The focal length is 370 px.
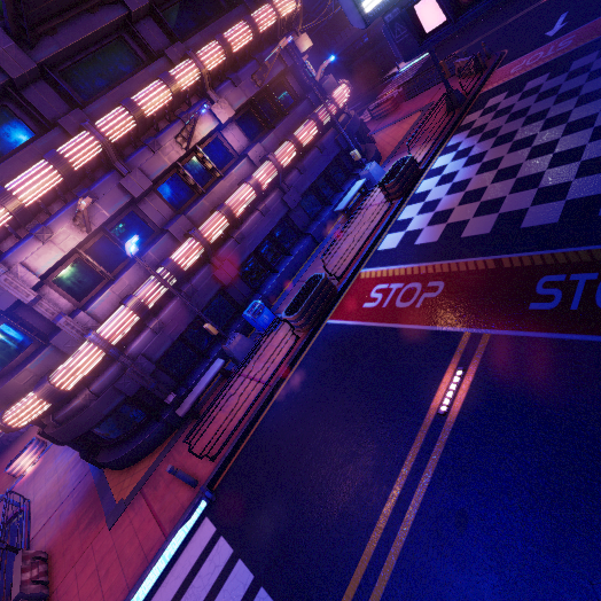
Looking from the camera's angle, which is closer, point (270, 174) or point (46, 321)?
point (46, 321)

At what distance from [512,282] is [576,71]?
11924mm

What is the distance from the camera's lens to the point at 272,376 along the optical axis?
41.5ft

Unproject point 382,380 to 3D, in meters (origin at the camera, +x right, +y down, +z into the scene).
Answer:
(2.16, 2.07, 9.53)

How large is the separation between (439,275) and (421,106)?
1865 centimetres

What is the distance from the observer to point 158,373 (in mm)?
14596

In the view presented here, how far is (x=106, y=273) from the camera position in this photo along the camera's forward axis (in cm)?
1333

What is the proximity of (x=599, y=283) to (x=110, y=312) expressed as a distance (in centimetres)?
1422

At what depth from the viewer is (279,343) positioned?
12.9 m

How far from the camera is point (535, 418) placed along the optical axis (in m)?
6.47

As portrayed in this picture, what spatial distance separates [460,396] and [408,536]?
2.88 m

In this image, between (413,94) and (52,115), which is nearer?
(52,115)

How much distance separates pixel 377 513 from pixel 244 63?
17.9 m

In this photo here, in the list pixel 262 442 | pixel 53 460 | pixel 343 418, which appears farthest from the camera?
pixel 53 460

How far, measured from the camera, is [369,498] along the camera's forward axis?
24.6 feet

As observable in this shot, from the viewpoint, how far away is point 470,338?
8589mm

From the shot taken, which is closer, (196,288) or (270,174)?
(196,288)

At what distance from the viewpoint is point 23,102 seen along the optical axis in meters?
12.0

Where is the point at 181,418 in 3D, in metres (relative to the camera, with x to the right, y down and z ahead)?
(-4.53, 4.50, 14.43)

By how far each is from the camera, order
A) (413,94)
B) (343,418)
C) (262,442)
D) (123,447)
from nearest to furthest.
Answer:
(343,418) → (262,442) → (123,447) → (413,94)

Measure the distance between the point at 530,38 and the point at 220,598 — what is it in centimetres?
2916

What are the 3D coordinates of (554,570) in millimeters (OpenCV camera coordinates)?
(3508, 3714, 4985)

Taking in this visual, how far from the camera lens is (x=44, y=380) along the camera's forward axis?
1191 cm
